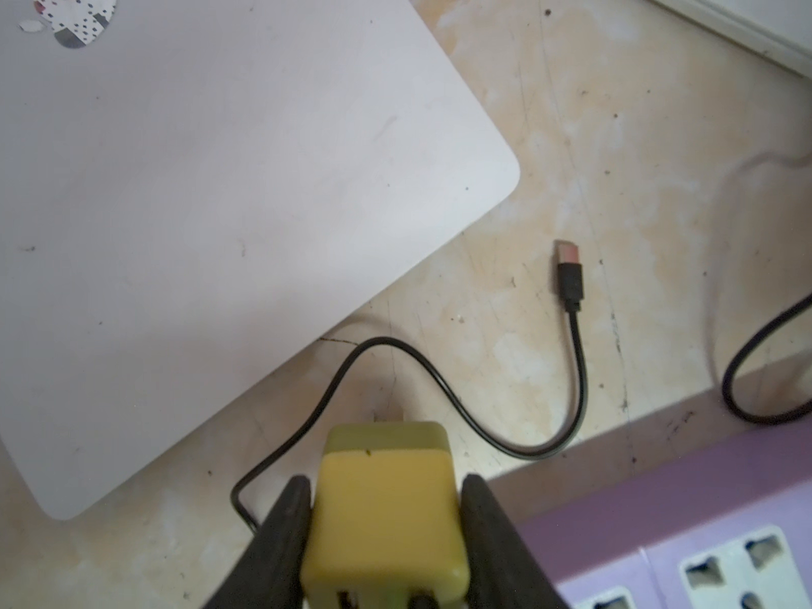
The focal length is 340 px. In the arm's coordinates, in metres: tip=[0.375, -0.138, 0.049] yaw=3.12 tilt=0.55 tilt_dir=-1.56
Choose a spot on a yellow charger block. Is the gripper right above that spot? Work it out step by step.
Yellow charger block: pixel (383, 550)
Spot straight below the gripper: (382, 494)
Error right in the image: about 0.001 m
Error up in the image: about -0.006 m
Image right, in the arm's axes = (cos(yaw), sin(yaw)) = (cos(3.12), sin(3.12)) = (-1.000, 0.022)
Image up, in the arm's axes = (-sin(yaw), cos(yaw)) = (-0.022, -1.000)
Move = error right * image right + error up * image up = 0.001 * (-1.000, 0.022) + (-0.006) * (-0.022, -1.000) = (-0.001, 0.006) m
New position = tip + move = (0.375, -0.138) + (-0.001, 0.006) = (0.374, -0.132) m
Distance to move = sqrt((-0.001)^2 + 0.006^2) = 0.006 m
Lined up (within 0.02 m)? 0.006 < 0.02, so yes
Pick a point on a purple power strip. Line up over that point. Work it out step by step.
Purple power strip: pixel (786, 476)
Spot straight below the gripper: (382, 494)
Error right in the image: about 0.129 m
Error up in the image: about -0.001 m
Image right, in the arm's axes = (cos(yaw), sin(yaw)) = (cos(3.12), sin(3.12)) = (-1.000, 0.022)
Image up, in the arm's axes = (-sin(yaw), cos(yaw)) = (-0.022, -1.000)
Move = error right * image right + error up * image up = 0.129 * (-1.000, 0.022) + (-0.001) * (-0.022, -1.000) = (-0.129, 0.004) m
New position = tip + move = (0.375, -0.138) + (-0.129, 0.004) = (0.246, -0.134) m
Distance to move = sqrt((-0.129)^2 + 0.004^2) = 0.129 m
Lined up before the move (within 0.02 m)? 0.129 >= 0.02, so no
